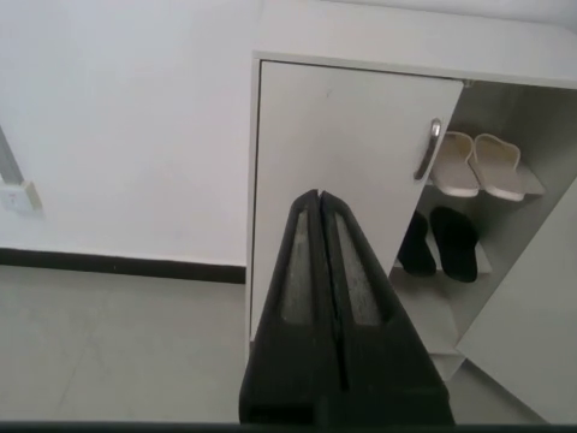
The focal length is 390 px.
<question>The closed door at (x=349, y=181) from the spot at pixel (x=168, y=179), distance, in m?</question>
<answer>Roughly 0.492 metres.</answer>
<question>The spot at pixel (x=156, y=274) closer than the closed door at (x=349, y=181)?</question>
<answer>No</answer>
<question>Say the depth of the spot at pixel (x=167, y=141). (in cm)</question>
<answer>Maybe 82.1 centimetres.</answer>
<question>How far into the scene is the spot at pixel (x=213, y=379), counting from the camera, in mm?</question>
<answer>907 millimetres or so.</answer>
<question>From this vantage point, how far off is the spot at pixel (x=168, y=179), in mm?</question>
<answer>The depth is 885 millimetres.</answer>
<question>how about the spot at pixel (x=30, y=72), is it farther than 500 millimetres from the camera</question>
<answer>Yes</answer>
